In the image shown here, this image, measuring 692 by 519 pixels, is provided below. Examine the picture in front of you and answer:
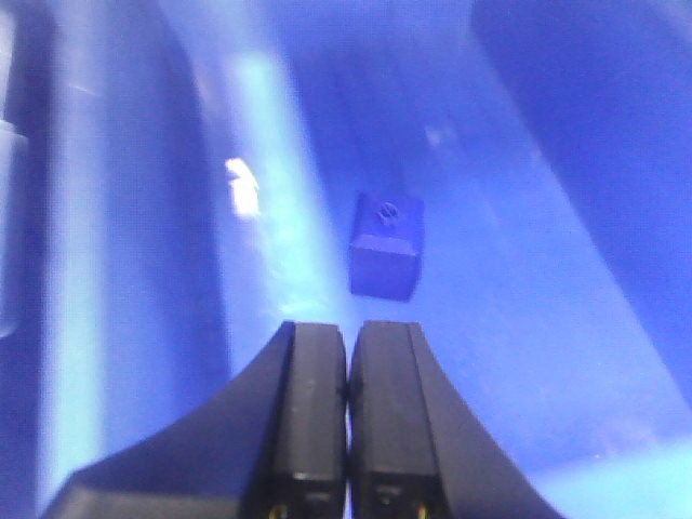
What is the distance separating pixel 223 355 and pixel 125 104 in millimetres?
175

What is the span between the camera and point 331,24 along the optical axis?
1.716 ft

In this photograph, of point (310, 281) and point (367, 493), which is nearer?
point (367, 493)

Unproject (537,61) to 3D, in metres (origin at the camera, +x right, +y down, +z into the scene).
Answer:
(0.166, -0.145, 0.444)

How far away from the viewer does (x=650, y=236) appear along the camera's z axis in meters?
0.35

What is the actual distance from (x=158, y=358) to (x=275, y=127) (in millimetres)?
285

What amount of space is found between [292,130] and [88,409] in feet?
1.16

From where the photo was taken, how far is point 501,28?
492 mm

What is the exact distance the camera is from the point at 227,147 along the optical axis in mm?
490

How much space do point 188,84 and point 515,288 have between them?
359mm

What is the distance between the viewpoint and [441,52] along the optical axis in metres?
0.56

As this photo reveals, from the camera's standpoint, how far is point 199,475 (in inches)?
2.41

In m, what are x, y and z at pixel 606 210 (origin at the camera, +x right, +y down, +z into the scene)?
(0.196, -0.020, 0.391)

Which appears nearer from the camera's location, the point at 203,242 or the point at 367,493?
the point at 367,493

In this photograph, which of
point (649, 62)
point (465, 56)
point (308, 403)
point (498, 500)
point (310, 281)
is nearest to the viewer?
point (498, 500)

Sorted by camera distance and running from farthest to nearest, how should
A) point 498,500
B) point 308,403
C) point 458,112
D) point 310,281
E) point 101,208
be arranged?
point 458,112
point 310,281
point 101,208
point 308,403
point 498,500

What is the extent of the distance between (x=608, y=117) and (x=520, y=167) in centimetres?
9.7

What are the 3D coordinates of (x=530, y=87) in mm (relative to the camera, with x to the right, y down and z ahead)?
(166, -128, 460)

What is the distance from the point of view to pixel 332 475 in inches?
3.10

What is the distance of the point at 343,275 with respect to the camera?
0.41 metres

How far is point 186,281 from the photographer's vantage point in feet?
1.23

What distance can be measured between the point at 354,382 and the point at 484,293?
315 mm

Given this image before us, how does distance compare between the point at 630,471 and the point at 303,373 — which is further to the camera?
the point at 630,471
